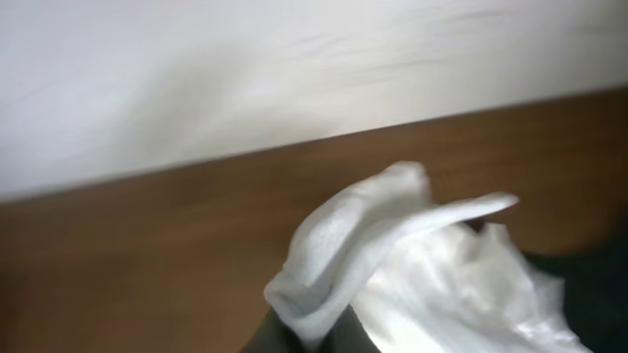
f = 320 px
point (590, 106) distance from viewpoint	50.7 cm
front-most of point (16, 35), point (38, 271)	Point (16, 35)
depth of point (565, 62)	47.2 cm
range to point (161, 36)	37.1 cm
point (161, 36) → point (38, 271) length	45.8 cm
